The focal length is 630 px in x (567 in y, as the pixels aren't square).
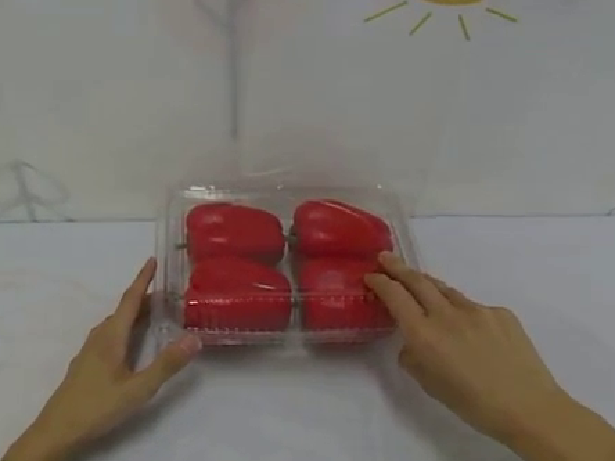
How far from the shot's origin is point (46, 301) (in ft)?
1.86

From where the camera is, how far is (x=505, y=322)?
451 millimetres

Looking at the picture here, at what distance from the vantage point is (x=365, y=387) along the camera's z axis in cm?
53.5

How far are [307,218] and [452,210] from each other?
6.50 inches

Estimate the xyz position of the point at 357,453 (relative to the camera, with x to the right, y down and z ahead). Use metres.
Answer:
(0.033, 0.181, 0.496)

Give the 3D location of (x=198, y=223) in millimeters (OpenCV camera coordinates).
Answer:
(-97, -6, 558)

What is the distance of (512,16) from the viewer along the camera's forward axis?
520 millimetres

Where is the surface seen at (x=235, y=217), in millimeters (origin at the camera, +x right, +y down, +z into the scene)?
(-65, -13, 570)

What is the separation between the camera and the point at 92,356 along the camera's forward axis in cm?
46.5

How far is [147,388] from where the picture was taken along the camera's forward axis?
1.533 ft

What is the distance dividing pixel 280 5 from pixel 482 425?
353mm

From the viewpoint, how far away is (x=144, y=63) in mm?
503

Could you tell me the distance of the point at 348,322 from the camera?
1.765 feet

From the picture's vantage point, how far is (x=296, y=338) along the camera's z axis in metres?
0.55
